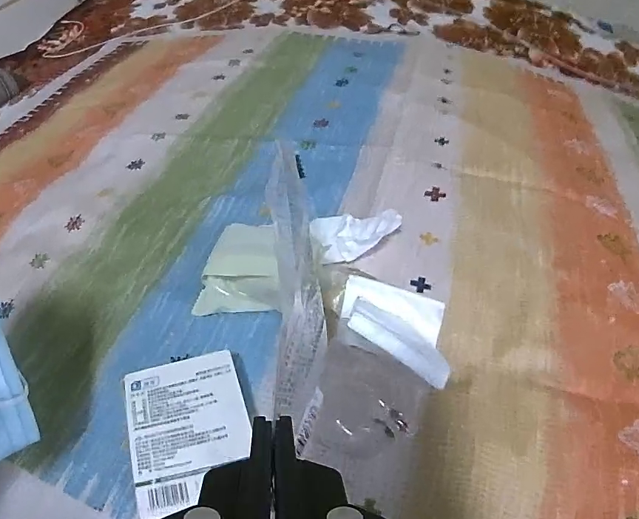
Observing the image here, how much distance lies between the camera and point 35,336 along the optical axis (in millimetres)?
310

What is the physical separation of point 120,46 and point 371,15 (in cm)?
53.9

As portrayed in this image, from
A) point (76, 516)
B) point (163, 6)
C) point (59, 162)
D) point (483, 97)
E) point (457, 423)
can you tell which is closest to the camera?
point (76, 516)

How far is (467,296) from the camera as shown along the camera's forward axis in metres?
0.34

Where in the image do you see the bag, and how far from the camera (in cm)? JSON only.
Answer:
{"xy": [298, 297], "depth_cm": 14.9}

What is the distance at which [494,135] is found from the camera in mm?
518

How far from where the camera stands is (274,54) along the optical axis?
718mm

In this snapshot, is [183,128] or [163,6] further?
[163,6]

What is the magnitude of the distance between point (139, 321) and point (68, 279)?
0.10m

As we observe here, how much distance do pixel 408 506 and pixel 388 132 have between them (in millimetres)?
404

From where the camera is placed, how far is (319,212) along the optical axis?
0.41m

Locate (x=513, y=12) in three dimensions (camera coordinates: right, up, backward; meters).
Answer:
(0.437, 0.553, -0.833)

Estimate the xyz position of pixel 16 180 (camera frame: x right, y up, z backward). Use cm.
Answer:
(-38.5, 11.7, -49.0)

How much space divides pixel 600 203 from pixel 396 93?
0.30 metres

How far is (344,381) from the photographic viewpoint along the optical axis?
11.25 inches

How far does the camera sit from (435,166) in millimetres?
462

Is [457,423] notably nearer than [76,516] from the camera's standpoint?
No

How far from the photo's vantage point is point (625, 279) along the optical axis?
13.95 inches

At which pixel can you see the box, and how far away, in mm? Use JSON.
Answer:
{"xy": [187, 430], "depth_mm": 230}
